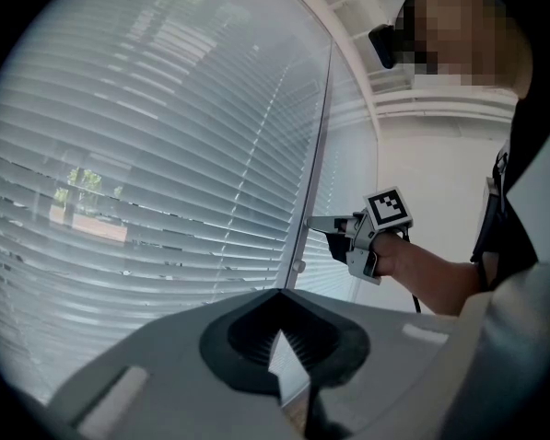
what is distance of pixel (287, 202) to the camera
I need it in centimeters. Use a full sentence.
The image puts pixel (287, 202) at a depth of 32.1 cm.
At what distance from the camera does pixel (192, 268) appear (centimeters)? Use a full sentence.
Pixel (192, 268) sits 19.3 cm from the camera.
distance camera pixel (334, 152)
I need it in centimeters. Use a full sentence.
Measured from the camera, pixel (334, 152) is 49.2 cm away.
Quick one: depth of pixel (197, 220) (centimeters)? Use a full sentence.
As far as I can tell, pixel (197, 220) is 19.6 cm from the camera.
